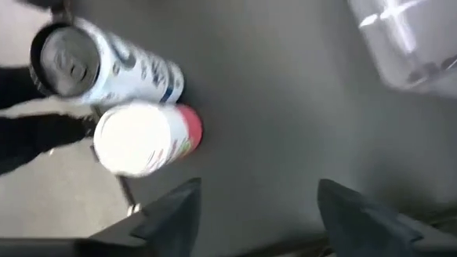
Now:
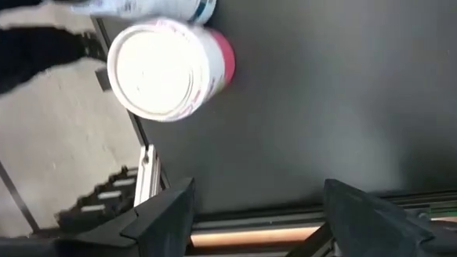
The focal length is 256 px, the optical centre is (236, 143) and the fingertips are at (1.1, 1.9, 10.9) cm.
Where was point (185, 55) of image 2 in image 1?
[151, 124]
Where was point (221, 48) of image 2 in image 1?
[186, 118]
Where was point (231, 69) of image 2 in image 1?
[198, 133]
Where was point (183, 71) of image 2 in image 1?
[151, 138]
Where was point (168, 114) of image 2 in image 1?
[140, 169]
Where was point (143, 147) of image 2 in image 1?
[130, 206]
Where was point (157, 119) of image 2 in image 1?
[133, 176]
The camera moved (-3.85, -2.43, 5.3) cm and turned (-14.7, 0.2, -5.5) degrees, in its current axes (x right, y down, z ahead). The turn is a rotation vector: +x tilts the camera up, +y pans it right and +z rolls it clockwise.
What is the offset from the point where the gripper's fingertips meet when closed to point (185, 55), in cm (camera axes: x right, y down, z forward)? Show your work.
Same point in image 1: (151, 124)
Lens distortion: small
Without the rotation = (151, 124) rotated by (14.7, -0.2, 5.5) degrees = (151, 46)
Disparity in x = 151 - 185 = -34 px
Pixels from centre = 151 - 236 = -85 px
Depth = (focal length * move right - pixels from centre * move ahead) / disparity = (256 * (-3.85) - (-85) * 5.3) / (-34) = (-985.6 - (-450.5)) / (-34) = -535.1 / (-34) = 15.7 cm
Right of the camera = (x - centre x) * depth / focal length = (185 - 236) * 15.7 / 256 = -3.1 cm
Down from the camera = (y - centre y) * depth / focal length = (55 - 143) * 15.7 / 256 = -5.4 cm
Offset = (right, down, depth) - fingertips = (-3.1, -5.4, 15.7) - (1.1, 1.9, 10.9) = (-4.2, -7.3, 4.8) cm
Between the fingers? no
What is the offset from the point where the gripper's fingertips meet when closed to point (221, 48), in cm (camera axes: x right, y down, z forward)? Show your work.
Same point in image 1: (186, 118)
Lens distortion: small
Without the rotation = (186, 118) rotated by (14.7, -0.2, 5.5) degrees = (188, 43)
Disparity in x = 188 - 221 = -33 px
Pixels from centre = 188 - 236 = -48 px
Depth = (focal length * move right - pixels from centre * move ahead) / disparity = (256 * (-3.85) - (-48) * 5.3) / (-33) = (-985.6 - (-254.4)) / (-33) = -731.2 / (-33) = 22.2 cm
Right of the camera = (x - centre x) * depth / focal length = (221 - 236) * 22.2 / 256 = -1.3 cm
Down from the camera = (y - centre y) * depth / focal length = (48 - 143) * 22.2 / 256 = -8.2 cm
Offset = (right, down, depth) - fingertips = (-1.3, -8.2, 22.2) - (1.1, 1.9, 10.9) = (-2.4, -10.1, 11.3) cm
Between the fingers? no
